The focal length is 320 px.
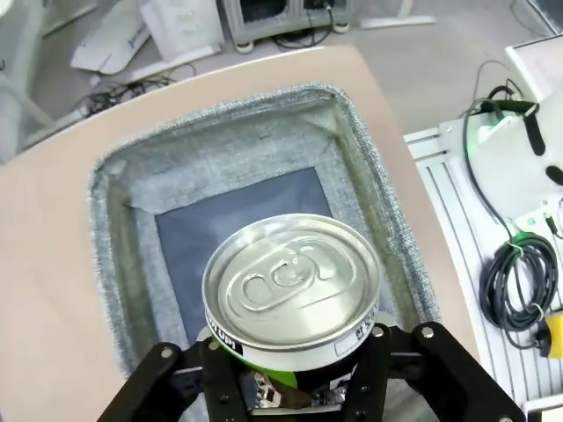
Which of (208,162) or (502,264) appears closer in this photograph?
(208,162)

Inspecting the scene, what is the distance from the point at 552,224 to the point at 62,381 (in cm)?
70.7

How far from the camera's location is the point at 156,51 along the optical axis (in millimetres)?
1382

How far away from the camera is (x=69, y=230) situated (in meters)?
0.30

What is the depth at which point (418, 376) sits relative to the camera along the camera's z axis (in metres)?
0.10

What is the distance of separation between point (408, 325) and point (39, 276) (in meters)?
0.39

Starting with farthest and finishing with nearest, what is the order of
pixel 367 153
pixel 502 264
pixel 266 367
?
pixel 502 264 > pixel 367 153 > pixel 266 367

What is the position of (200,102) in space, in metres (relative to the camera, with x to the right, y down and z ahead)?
(-0.092, -0.127, 0.334)

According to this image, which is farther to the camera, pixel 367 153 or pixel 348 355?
pixel 367 153

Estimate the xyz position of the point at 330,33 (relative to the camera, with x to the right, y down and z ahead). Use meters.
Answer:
(0.237, -0.904, 1.393)

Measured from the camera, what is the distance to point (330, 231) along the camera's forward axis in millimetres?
119

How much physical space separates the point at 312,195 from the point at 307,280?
193 millimetres

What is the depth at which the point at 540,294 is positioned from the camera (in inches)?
14.80

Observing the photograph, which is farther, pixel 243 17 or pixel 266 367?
pixel 243 17

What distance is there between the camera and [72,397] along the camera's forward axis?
9.85 inches

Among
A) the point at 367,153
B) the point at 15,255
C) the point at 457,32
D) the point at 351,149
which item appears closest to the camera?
the point at 367,153

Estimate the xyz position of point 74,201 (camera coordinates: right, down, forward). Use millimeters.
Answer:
(-235, -16, 306)

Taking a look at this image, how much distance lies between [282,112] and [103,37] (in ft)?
5.59

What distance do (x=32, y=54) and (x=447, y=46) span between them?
2.58m

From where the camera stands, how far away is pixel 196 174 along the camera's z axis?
0.28 m

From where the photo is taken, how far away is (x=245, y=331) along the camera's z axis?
99 millimetres

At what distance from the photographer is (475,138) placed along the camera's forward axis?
0.44 metres

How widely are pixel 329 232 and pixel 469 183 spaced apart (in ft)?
1.38
